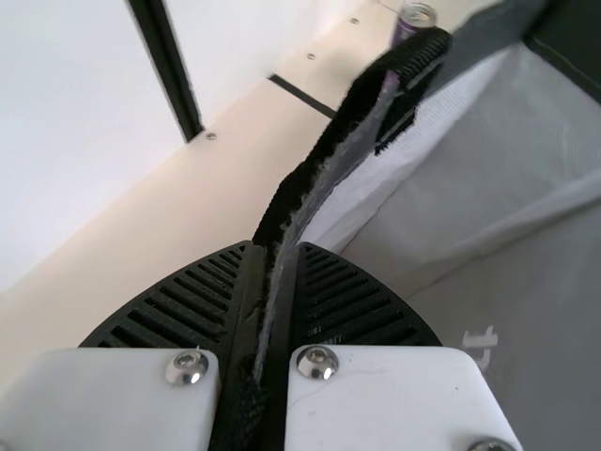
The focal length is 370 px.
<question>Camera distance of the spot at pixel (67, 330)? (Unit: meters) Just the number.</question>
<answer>0.472</answer>
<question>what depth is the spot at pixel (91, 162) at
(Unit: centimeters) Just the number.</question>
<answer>47.5</answer>
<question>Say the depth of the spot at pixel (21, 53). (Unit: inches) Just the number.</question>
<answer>13.3</answer>
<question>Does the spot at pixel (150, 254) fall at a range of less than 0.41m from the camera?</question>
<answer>No.</answer>
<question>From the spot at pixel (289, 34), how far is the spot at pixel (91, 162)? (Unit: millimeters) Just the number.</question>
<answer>387</answer>
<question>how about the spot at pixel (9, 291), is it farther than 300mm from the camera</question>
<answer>Yes.</answer>
